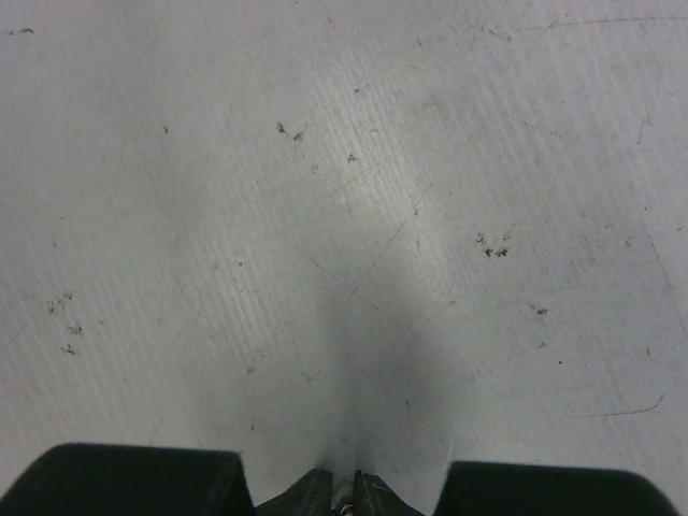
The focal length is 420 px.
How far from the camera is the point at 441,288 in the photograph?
135mm

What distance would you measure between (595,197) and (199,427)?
5.85 inches

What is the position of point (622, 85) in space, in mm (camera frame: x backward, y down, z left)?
(-129, -53, -87)

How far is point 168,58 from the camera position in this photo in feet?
0.439

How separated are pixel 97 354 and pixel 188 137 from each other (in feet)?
0.258

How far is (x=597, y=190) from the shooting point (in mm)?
132

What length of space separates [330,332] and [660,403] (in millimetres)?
109

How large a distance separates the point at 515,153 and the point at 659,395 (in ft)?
0.299

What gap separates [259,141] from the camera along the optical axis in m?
0.134

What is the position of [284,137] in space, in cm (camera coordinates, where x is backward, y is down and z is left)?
(-13.4, -3.8, 1.8)

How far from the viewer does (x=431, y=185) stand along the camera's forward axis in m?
0.133

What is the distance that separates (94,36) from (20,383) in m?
0.118

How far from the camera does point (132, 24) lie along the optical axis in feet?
0.438

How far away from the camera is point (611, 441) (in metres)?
0.137

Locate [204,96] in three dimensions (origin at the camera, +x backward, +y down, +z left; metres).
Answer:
(-0.134, -0.051, 0.044)

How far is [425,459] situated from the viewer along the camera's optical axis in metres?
0.139

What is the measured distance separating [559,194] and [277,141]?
0.090 meters

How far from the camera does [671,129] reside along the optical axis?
13.0cm
